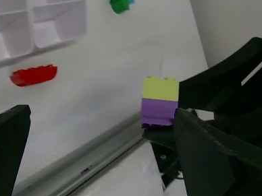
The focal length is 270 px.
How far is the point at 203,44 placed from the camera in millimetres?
846

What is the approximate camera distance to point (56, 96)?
0.422 m

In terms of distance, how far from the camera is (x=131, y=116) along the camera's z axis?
54.8 centimetres

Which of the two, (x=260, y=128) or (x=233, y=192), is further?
(x=260, y=128)

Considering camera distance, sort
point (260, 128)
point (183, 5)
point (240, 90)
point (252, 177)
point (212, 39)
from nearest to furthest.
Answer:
point (252, 177)
point (260, 128)
point (240, 90)
point (183, 5)
point (212, 39)

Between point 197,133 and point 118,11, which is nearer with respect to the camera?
point 197,133

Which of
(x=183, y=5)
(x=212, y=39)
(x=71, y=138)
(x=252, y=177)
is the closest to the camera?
(x=252, y=177)

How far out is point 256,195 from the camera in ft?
0.224

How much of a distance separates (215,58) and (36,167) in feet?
2.115

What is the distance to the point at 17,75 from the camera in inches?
13.76

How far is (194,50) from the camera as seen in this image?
2.512ft

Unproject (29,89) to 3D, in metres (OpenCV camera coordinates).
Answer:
(-0.152, -0.012, 0.389)

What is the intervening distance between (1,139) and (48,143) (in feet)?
1.011

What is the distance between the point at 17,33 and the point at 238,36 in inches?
25.16

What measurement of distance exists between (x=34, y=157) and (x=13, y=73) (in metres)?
0.128

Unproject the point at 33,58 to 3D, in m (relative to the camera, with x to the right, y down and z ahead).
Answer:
(-0.150, -0.060, 0.395)

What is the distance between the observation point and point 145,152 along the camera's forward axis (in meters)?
0.560

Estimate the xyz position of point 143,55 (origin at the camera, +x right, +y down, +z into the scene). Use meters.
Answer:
(0.027, -0.097, 0.594)

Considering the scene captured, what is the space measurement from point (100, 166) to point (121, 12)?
1.035 feet

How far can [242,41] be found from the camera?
0.769 metres

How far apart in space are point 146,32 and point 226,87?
0.383 m

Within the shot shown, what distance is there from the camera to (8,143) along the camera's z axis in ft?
0.387

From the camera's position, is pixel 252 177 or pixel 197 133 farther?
pixel 197 133
